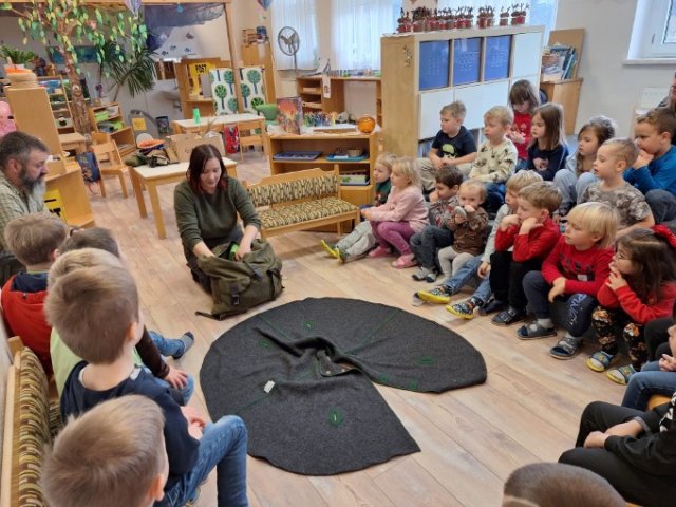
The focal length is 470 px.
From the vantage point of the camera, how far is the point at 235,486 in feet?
5.11

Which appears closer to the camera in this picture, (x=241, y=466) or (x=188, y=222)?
(x=241, y=466)

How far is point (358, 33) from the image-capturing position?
23.2 feet

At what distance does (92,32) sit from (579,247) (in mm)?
6494

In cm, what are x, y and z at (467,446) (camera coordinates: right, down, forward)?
(54, 81, 195)

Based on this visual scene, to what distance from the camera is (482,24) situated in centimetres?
426

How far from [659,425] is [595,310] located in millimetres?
1005

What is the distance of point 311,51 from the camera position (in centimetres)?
808

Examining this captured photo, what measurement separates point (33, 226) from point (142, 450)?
1.38m

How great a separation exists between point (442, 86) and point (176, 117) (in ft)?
19.4

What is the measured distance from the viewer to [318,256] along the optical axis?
12.8 ft

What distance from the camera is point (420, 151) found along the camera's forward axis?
4258 mm

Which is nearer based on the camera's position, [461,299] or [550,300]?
[550,300]

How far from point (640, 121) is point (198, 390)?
2969 millimetres

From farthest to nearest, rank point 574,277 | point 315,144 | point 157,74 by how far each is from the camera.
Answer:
point 157,74 > point 315,144 > point 574,277

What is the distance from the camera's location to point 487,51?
4.33 m

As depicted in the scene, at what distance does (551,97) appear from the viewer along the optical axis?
5.25 metres

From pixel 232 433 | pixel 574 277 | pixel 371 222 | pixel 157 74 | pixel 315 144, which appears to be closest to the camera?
pixel 232 433

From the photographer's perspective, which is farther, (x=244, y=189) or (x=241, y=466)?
(x=244, y=189)

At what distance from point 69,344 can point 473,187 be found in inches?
102

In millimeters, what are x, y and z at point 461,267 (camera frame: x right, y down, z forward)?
(835, 97, 3160)

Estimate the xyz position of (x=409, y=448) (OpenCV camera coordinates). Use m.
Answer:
(0.30, 0.82, 1.95)

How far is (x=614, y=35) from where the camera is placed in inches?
193
